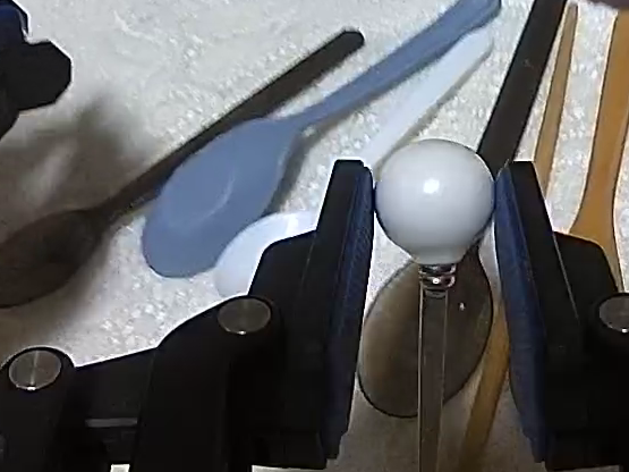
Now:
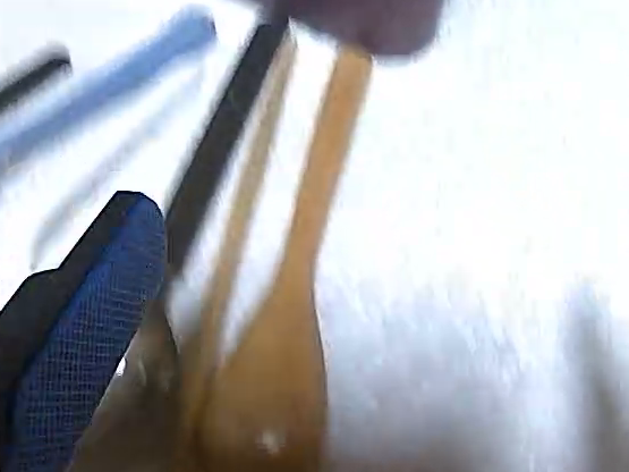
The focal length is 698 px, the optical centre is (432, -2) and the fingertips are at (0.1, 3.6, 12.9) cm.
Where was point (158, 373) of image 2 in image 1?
[470, 320]
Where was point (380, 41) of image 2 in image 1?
out of view
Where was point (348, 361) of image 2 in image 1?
out of view
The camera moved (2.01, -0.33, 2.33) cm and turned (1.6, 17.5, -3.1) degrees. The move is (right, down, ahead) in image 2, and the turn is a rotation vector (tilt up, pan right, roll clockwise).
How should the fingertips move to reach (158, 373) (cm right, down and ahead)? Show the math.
Same point in image 1: (470, 320)
Lens distortion: too large to triangulate
Estimated depth ≈ 14.1 cm
Right of the camera ≈ -6.6 cm
Down from the camera ≈ 9.0 cm
Offset = (right, down, depth) - fingertips = (-6.6, 9.0, 14.1) - (0.1, 3.6, 12.9) = (-6.7, 5.4, 1.2) cm
Between the fingers? no
